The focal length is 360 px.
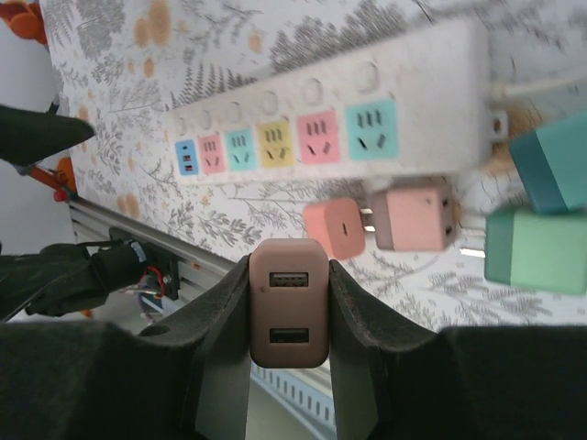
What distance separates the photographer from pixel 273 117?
10.68 inches

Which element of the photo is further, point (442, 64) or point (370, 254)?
point (370, 254)

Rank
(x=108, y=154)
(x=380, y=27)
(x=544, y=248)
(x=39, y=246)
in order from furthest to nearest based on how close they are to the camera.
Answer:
(x=39, y=246)
(x=108, y=154)
(x=380, y=27)
(x=544, y=248)

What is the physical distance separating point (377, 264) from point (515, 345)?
0.248 m

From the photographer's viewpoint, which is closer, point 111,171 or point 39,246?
point 111,171

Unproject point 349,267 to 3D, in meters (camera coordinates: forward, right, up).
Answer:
(0.296, 0.045, -0.040)

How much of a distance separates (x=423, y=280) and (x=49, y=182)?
2.463ft

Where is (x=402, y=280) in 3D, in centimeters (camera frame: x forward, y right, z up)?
(26.6, 7.9, -4.5)

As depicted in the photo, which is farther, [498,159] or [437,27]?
[498,159]

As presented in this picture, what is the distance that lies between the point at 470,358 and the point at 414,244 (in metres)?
0.200

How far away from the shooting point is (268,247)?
4.57 inches

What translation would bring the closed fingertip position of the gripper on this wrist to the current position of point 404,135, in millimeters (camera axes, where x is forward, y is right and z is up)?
(58, 65, 67)

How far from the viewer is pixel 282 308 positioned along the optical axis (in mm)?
102

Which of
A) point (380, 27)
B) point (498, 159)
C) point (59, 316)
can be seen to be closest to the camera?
point (498, 159)

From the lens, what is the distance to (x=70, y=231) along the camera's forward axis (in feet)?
2.511

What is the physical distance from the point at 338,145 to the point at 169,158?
27.4 cm

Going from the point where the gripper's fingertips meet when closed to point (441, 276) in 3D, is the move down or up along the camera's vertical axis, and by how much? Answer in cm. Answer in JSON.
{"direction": "down", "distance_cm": 2.0}

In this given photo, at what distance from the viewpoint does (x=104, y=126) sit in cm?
54.3

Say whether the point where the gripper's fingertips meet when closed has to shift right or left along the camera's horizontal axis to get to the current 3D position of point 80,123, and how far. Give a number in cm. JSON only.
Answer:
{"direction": "left", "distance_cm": 13.9}

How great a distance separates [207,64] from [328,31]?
14.6 centimetres

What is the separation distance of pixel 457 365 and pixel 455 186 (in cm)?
21.3

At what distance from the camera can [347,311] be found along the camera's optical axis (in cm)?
8.9

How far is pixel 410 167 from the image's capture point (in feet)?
0.687

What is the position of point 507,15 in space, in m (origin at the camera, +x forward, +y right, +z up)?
(0.187, 0.111, 0.106)

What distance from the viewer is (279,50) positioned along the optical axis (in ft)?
0.955

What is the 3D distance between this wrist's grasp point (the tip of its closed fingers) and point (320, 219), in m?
0.107

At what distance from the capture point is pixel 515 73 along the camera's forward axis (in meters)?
0.191
